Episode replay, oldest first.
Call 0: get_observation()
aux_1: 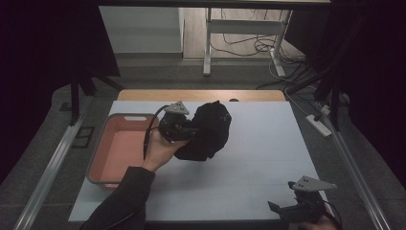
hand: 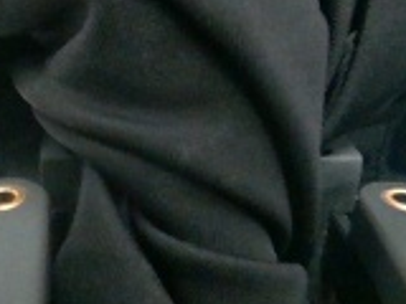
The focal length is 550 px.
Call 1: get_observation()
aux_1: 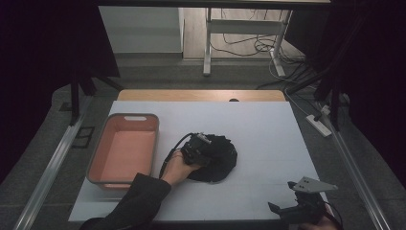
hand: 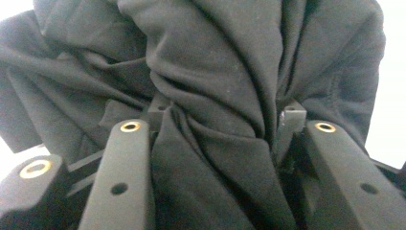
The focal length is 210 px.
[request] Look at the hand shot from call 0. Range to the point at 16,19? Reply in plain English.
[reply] About 3.0 inches.
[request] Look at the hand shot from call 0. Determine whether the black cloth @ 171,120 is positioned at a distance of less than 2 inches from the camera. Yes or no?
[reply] No.
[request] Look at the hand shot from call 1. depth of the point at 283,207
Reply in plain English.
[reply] It's 2.9 inches away.
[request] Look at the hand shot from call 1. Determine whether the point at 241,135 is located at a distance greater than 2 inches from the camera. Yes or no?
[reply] Yes.
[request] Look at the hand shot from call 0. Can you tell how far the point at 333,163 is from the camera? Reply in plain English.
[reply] Depth: 3.6 inches.
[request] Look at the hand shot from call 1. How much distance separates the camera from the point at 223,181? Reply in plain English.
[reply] Approximately 3.0 inches.
